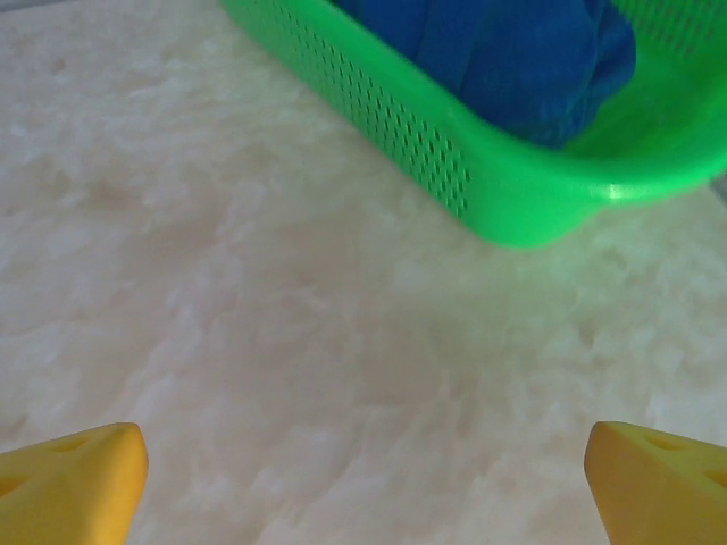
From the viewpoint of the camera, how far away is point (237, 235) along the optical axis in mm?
245

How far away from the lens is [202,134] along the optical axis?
0.930 ft

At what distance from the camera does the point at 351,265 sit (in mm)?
235

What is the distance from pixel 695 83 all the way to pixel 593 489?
293mm

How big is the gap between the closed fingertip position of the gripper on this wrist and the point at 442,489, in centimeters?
10.9

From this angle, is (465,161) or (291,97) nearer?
(465,161)

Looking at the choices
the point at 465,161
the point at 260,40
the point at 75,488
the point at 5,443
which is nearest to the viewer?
the point at 75,488

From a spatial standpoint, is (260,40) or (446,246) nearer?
(446,246)

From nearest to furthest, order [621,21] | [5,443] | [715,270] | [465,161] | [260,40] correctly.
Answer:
[465,161]
[5,443]
[715,270]
[621,21]
[260,40]

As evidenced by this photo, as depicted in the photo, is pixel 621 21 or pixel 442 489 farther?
pixel 621 21

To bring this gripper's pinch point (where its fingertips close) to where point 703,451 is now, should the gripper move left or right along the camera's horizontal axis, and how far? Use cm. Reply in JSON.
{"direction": "right", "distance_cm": 5.8}

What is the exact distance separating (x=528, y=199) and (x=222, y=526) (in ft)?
0.58

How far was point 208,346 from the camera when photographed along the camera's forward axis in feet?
0.70

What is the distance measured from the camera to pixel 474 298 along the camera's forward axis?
0.737 ft

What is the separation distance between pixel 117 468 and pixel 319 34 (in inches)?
7.14

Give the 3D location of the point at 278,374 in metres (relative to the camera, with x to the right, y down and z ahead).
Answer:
(-0.040, 0.045, 0.208)

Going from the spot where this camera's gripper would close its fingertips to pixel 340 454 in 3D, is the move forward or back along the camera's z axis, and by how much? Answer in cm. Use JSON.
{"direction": "forward", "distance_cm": 9.7}

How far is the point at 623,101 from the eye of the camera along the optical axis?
28.2 cm

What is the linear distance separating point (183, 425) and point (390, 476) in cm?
9.3

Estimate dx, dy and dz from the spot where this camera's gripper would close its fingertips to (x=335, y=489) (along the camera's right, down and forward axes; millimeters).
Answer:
(-12, 53, 91)

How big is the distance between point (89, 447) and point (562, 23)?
0.26 m

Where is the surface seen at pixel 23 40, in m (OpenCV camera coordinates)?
(-0.258, -0.179, 0.335)

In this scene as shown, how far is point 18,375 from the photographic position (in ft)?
0.69

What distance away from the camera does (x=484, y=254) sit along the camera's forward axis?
23.7 cm

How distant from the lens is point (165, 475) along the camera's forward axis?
18.8 cm

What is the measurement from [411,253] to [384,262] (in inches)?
0.61

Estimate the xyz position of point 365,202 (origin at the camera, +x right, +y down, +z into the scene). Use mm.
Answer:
(1, -42, 254)
